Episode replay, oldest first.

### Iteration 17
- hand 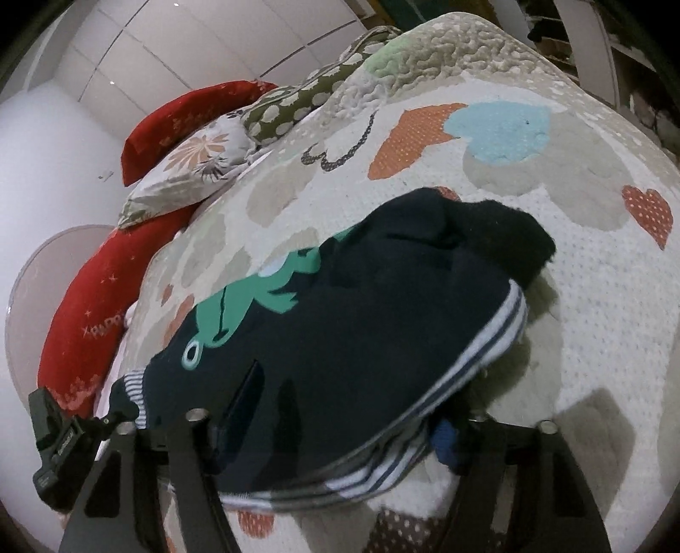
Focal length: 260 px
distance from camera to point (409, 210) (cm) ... 11.1
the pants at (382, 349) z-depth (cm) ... 8.8

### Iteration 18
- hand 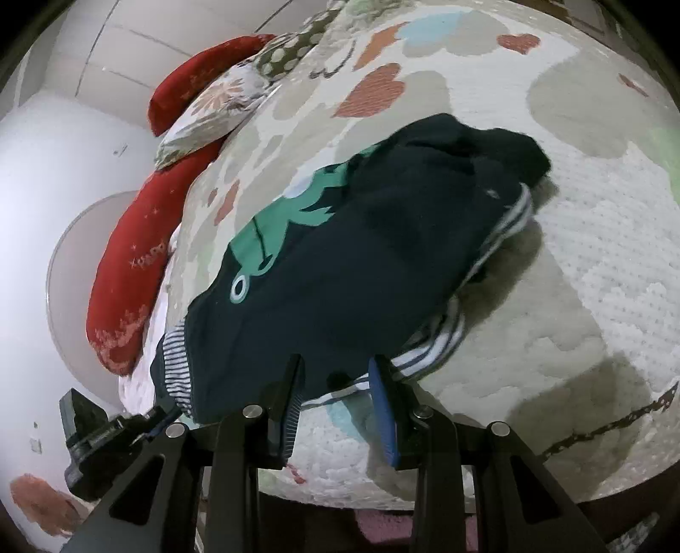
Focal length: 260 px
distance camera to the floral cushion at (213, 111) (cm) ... 53.6
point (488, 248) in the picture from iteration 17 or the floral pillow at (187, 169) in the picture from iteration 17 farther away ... floral pillow at (187, 169) in the picture from iteration 17
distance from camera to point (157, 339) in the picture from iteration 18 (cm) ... 55.9
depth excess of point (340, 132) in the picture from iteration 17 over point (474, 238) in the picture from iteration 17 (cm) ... 19.9
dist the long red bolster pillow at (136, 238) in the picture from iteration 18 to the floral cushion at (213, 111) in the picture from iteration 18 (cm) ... 44.6
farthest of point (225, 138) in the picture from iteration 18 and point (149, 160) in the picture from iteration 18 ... point (149, 160) in the picture from iteration 18
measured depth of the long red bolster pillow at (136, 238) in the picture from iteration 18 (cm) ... 62.8
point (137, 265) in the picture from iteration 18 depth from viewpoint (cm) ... 64.8
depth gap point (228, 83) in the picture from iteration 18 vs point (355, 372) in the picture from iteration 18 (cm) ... 42.9
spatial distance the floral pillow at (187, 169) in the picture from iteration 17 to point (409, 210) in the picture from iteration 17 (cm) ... 59.7
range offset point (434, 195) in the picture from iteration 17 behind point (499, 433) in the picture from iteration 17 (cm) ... 4.5
